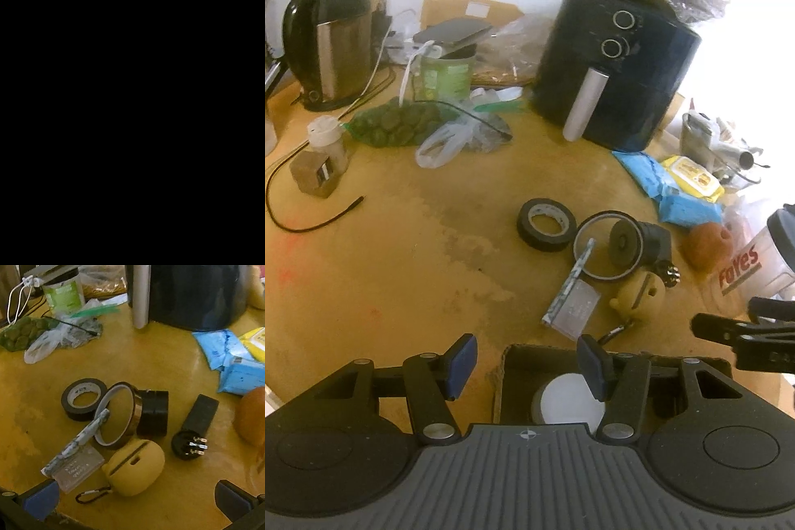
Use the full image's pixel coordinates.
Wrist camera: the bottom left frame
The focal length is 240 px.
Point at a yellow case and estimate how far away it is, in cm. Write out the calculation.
Position in the image: (133, 467)
Opposite edges: (111, 489), (158, 445)
Size in pixels = sqrt((158 - 111)^2 + (489 - 445)^2) = 64 px
True size: about 7.1 cm
Depth = focal length * true size / size in pixels = 240 * 7.1 / 64 = 26.6 cm
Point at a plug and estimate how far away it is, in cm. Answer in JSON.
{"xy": [189, 445], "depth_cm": 28.3}
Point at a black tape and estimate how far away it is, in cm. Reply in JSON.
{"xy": [82, 400], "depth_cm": 36.7}
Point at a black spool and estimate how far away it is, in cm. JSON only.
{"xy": [152, 413], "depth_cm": 27.3}
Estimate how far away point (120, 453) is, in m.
0.265
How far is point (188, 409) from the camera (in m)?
0.340
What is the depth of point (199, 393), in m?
0.355
